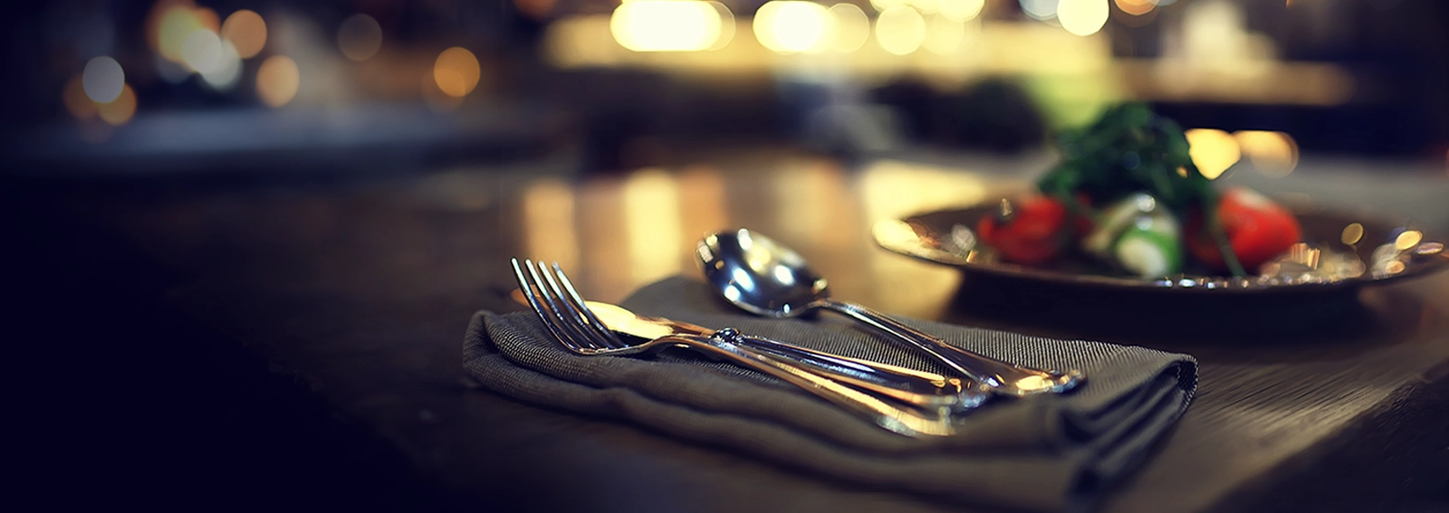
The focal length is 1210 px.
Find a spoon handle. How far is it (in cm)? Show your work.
Pixel: (964, 356)
Edges: (819, 301), (1069, 389)
Apparent size = √((1069 − 819)² + (389 − 301)²) = 265 px
Physical size ≈ 10.0 cm
Depth = focal length × physical size ÷ apparent size = 1210 × 10.0 ÷ 265 = 45.7 cm
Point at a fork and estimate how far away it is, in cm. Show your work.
Pixel: (717, 346)
Edges: (522, 289), (953, 432)
Apparent size = √((953 − 522)² + (432 − 289)²) = 454 px
Physical size ≈ 18.5 cm
Depth = focal length × physical size ÷ apparent size = 1210 × 18.5 ÷ 454 = 49.3 cm
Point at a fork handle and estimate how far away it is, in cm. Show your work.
Pixel: (820, 384)
Edges: (661, 337), (954, 433)
Apparent size = √((954 − 661)² + (433 − 337)²) = 308 px
Physical size ≈ 10.7 cm
Depth = focal length × physical size ÷ apparent size = 1210 × 10.7 ÷ 308 = 42.0 cm
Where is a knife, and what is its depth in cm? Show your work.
Pixel: (816, 363)
Edges: (584, 301), (984, 400)
Apparent size = √((984 − 584)² + (400 − 301)²) = 412 px
Physical size ≈ 15.1 cm
Depth = focal length × physical size ÷ apparent size = 1210 × 15.1 ÷ 412 = 44.3 cm
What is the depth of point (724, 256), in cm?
65.5
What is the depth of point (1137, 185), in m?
0.700
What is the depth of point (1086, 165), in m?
0.714
